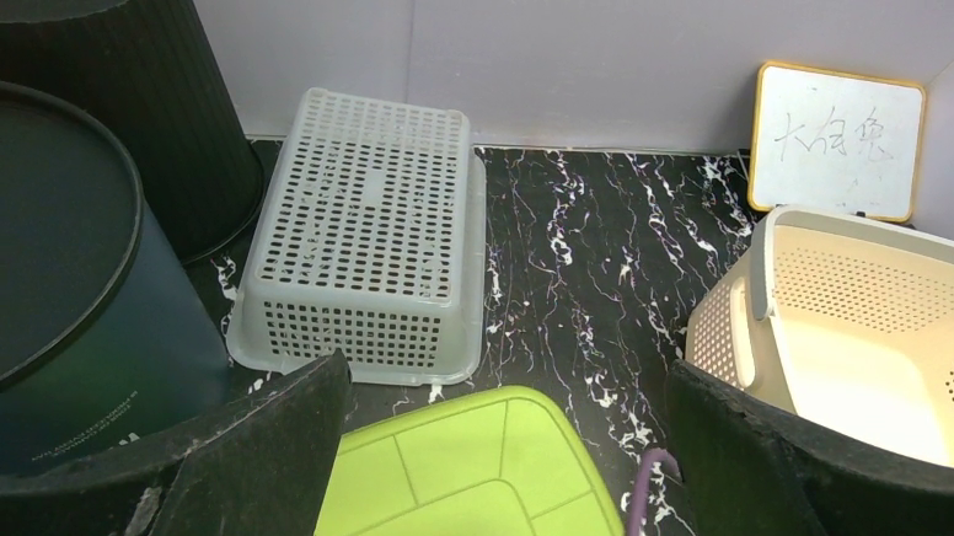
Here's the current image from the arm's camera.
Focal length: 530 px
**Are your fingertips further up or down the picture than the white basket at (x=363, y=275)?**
down

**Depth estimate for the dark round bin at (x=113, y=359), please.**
about 31.4 cm

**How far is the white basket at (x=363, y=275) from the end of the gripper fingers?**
about 37.8 cm

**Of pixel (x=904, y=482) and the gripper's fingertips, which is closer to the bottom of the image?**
pixel (x=904, y=482)

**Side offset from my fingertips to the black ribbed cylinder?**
left 29.2 cm

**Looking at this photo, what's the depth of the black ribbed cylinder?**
about 38.9 cm

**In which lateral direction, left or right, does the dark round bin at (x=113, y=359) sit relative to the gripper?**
left

